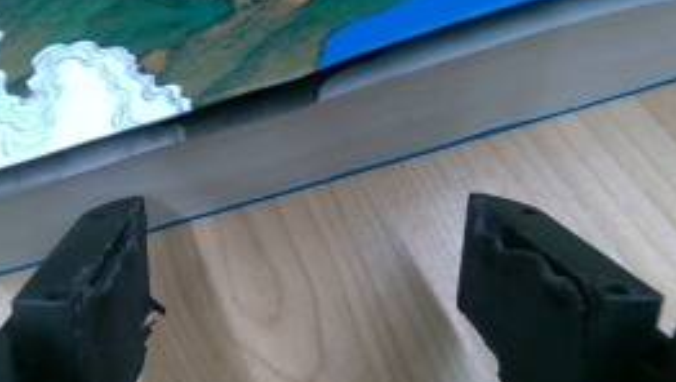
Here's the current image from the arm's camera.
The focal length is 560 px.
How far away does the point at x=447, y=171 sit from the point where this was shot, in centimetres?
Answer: Roughly 13.0 centimetres.
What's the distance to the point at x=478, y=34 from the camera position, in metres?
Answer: Roughly 0.107 metres.
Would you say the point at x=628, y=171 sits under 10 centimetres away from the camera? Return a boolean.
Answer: False
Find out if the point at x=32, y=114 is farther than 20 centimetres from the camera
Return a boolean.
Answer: False
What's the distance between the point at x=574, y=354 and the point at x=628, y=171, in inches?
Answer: Roughly 3.0 inches.
